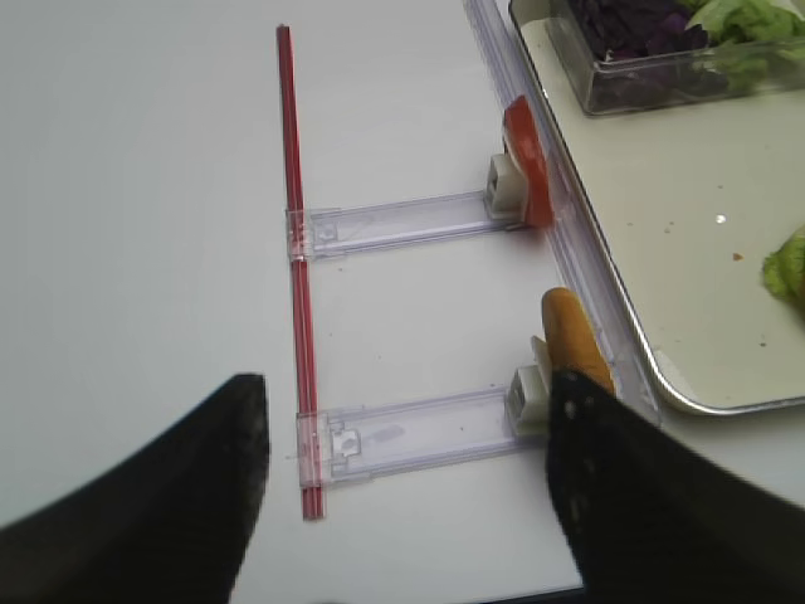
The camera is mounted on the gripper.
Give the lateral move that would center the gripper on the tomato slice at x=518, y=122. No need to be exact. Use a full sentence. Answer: For the fingers to line up with the tomato slice at x=518, y=122, the hand should shift 7 centimeters right.
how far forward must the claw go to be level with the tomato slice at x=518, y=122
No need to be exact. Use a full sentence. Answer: The tomato slice at x=518, y=122 lies ahead of the gripper tips, along the gripper axis, by 27 centimeters.
